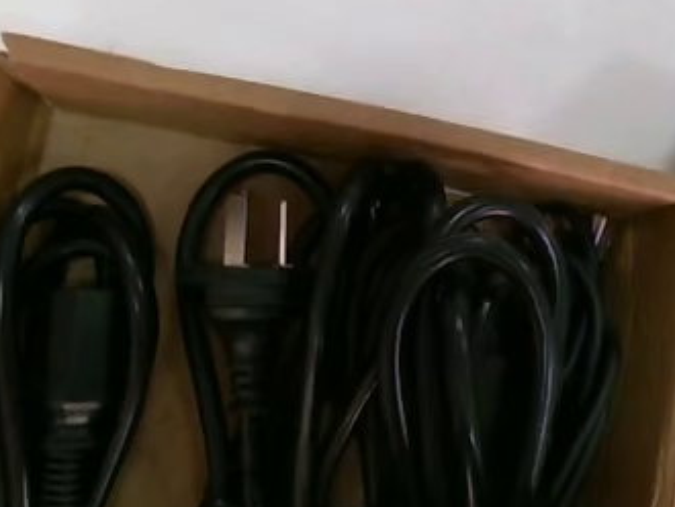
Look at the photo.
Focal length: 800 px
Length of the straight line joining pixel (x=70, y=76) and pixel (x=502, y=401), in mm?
123 millimetres
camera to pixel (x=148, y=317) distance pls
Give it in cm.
21.5 centimetres
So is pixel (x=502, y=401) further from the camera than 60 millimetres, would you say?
yes
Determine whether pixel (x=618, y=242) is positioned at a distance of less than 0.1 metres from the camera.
no
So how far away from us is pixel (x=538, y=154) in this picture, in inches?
7.8 inches
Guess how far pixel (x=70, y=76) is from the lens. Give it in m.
0.193 metres
